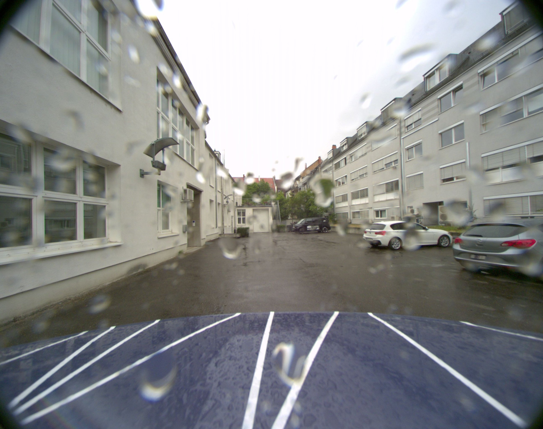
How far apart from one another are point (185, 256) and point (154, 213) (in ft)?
10.3

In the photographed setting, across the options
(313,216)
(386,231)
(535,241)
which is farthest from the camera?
(313,216)

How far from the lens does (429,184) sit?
17.5 m

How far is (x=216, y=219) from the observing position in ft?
57.9

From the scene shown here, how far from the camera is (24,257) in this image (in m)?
3.39

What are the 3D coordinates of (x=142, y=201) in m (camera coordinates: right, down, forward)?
(-4.22, -0.50, 6.21)

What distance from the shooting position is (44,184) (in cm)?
597

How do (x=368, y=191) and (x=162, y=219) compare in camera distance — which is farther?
(x=368, y=191)

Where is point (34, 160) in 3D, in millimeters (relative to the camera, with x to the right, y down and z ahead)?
(-4446, -1052, 3565)

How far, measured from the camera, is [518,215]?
39.4 feet

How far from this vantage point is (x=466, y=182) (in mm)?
14596

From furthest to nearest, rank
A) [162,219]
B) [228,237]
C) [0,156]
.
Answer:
[228,237], [162,219], [0,156]

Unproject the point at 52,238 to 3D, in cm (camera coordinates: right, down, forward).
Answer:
(-689, 68, 596)

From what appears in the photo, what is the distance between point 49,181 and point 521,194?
2271cm

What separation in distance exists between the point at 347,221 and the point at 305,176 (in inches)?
989

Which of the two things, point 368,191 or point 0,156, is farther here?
point 368,191

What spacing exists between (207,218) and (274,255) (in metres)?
7.78

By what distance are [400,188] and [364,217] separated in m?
7.24

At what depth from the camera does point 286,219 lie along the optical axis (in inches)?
1591

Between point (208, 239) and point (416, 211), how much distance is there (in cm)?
1940

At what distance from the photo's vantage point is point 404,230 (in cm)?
955

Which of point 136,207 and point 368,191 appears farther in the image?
point 368,191

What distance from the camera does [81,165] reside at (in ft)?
14.7
